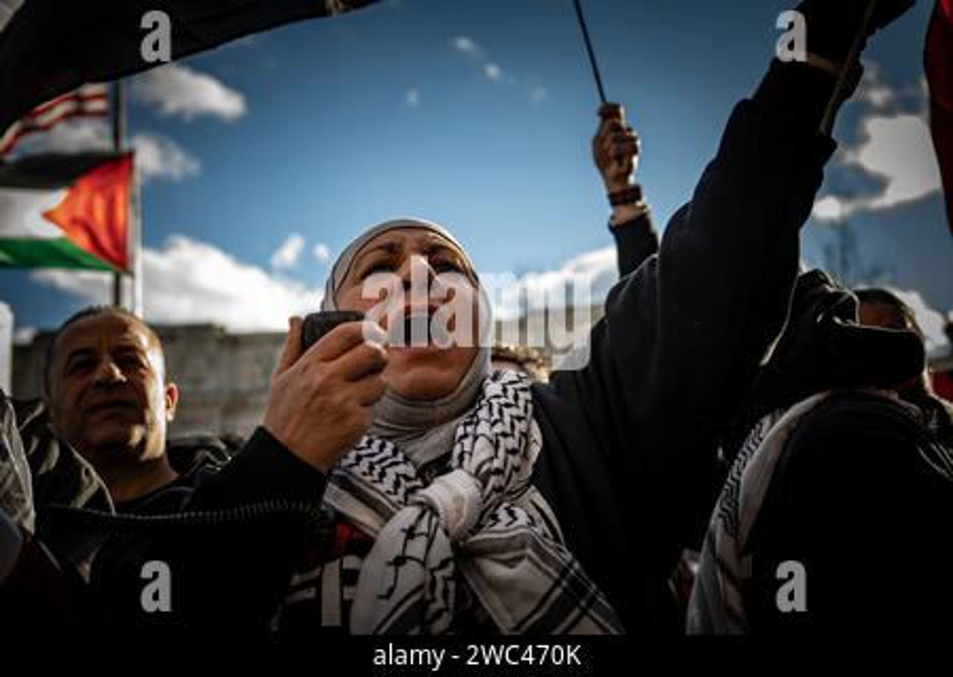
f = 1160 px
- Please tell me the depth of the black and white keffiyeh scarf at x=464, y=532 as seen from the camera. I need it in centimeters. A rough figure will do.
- Somewhere near 128 cm.
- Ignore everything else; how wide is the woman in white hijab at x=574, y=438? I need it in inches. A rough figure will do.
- 20 in wide.
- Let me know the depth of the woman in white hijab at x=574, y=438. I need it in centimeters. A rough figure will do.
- The woman in white hijab at x=574, y=438 sits about 140 cm away.
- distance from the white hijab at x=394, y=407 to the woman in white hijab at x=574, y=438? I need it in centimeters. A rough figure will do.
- They're about 22 cm apart.
